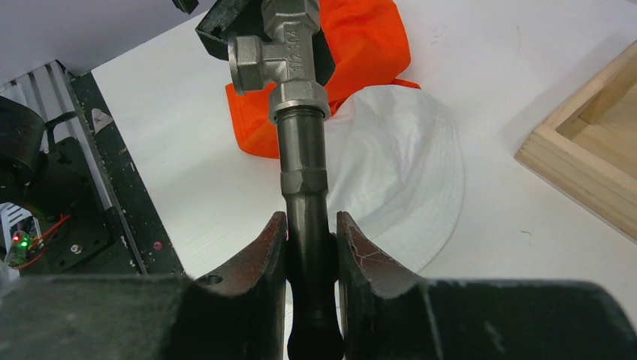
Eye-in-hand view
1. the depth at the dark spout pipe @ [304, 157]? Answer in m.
0.12 meters
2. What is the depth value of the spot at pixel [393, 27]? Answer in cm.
41 centimeters
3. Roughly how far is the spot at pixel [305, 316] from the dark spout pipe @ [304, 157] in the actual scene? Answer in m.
0.06 meters
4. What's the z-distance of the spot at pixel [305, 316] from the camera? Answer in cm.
11 centimeters
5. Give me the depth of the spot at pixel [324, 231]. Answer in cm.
12 centimeters
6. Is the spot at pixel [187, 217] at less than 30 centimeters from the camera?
no
